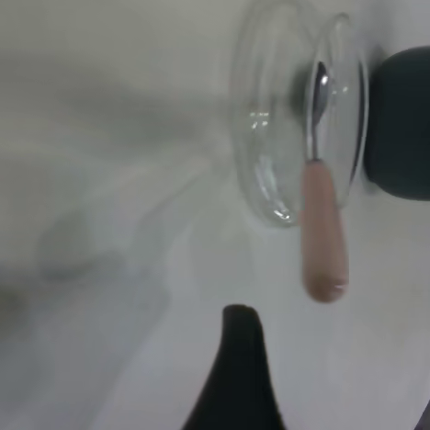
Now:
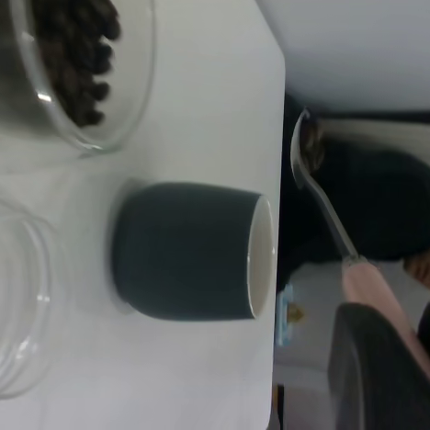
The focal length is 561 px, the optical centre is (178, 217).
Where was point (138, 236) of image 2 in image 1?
[402, 94]
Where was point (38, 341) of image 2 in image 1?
hidden
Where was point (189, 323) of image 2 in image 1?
[403, 231]
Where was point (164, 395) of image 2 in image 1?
[384, 296]
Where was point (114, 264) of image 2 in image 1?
[368, 128]
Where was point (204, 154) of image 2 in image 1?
hidden
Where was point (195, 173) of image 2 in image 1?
hidden
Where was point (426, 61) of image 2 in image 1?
out of view
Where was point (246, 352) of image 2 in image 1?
out of view
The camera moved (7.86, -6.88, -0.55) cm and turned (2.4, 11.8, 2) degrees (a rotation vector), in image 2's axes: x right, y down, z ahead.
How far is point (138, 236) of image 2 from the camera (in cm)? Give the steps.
Match in image 1: (402, 94)
Lens distortion: small
Corrected for the turn = (402, 94) rotated by (-2.4, -11.8, -2) degrees = (272, 119)
Parallax in x = 272 - 138 = 134 px
Pixels from centre = 272 - 178 = 94 px
Depth = (focal length · move right - pixels from centre · move ahead) / parallax = (561 · 7.86 - 94 · (-0.55)) / 134 = (4409.46 - (-51.7)) / 134 = 4461.16 / 134 = 33.3 cm
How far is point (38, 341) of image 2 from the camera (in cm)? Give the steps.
Match in image 1: hidden, so can't triangulate
Depth by eye ≈ 28.2 cm
